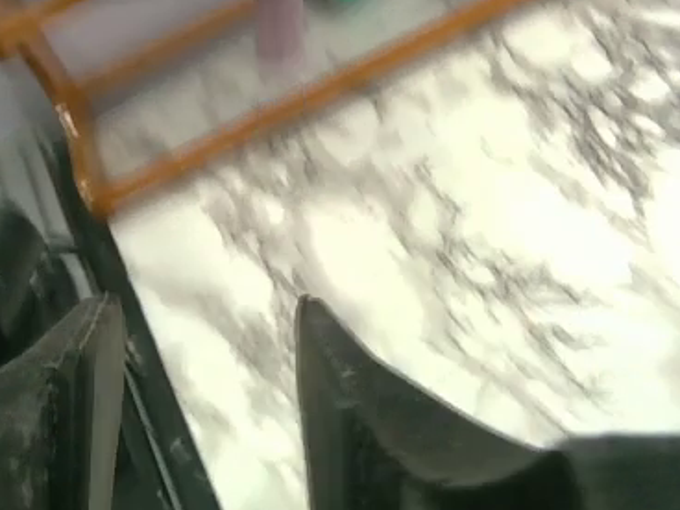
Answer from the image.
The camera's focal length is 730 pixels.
Suppose you drive the end effector forward by 0.09 m. Would you still come up short of the pink pen at pixel (x=272, y=2)? (yes/no) No.
gripper to the pink pen at pixel (x=272, y=2): go left or go right? Reply in plain English. In this image, the pink pen at pixel (x=272, y=2) sits on the gripper's right.
